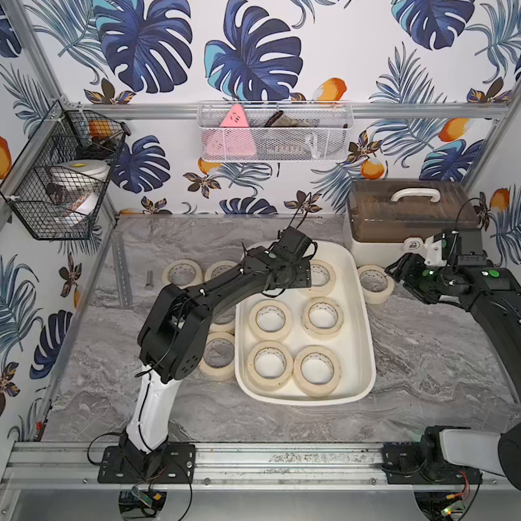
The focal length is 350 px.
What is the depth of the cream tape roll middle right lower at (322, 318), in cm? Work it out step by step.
Real size ≈ 12.0 cm
Opposite edges: (307, 333), (337, 303)
Size in the image = √((337 - 307)² + (333 - 303)²) = 42 px
Distance = focal length × real size / size in the image = 350 × 12.0 / 42 = 100.0 cm
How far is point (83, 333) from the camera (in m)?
0.972
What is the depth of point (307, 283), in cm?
86.7
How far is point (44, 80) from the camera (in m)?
0.868
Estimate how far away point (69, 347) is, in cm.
97.4
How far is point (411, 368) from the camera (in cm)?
90.0
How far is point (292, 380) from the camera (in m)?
0.867
